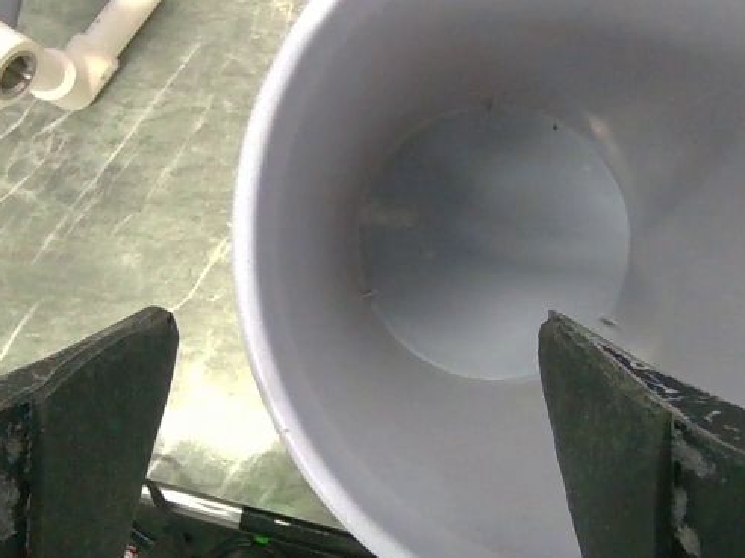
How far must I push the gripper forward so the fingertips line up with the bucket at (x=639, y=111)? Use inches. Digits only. 9.0
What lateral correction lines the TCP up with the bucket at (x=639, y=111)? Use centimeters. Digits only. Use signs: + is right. 15.8
